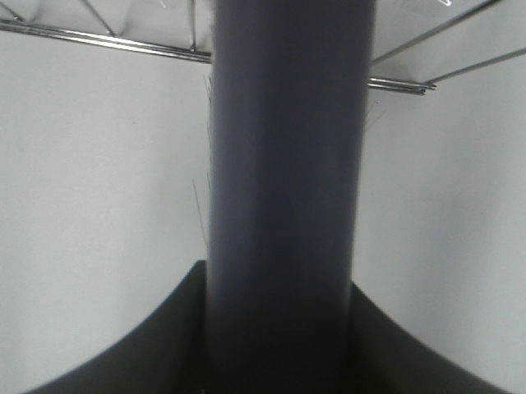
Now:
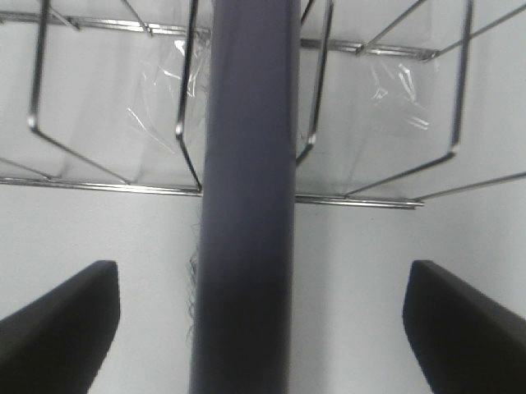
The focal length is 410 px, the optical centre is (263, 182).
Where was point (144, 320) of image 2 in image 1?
[129, 187]
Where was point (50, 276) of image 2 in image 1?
[26, 133]
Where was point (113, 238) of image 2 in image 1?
[95, 97]
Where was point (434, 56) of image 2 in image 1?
out of view
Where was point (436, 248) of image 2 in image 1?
[438, 137]
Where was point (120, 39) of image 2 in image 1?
out of view
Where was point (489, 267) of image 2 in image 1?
[488, 160]
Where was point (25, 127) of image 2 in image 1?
out of view
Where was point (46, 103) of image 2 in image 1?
out of view
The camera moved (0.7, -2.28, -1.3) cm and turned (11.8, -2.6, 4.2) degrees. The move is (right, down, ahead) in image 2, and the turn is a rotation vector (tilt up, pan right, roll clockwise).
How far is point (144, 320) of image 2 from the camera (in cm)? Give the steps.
Match in image 1: (129, 187)
Lens distortion: small
Without the rotation = (129, 187) rotated by (-11.8, 2.6, -4.2) degrees = (150, 282)
Parallax in y = 282 − 320 = -38 px
Pixels from centre = 282 − 182 = 100 px
Depth = (focal length × move down − pixels from centre × move ahead) ÷ parallax = (410 × (-2.28) − 100 × (-1.3)) ÷ (-38) = (-934.8 − (-130)) ÷ (-38) = -804.8 ÷ (-38) = 21.2 cm
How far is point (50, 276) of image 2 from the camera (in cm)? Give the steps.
Match in image 1: (26, 133)
Lens distortion: small
Without the rotation = (26, 133) rotated by (-11.8, 2.6, -4.2) degrees = (50, 234)
Parallax in y = 234 − 276 = -42 px
Pixels from centre = 234 − 182 = 52 px
Depth = (focal length × move down − pixels from centre × move ahead) ÷ parallax = (410 × (-2.28) − 52 × (-1.3)) ÷ (-42) = (-934.8 − (-67.6)) ÷ (-42) = -867.2 ÷ (-42) = 20.6 cm
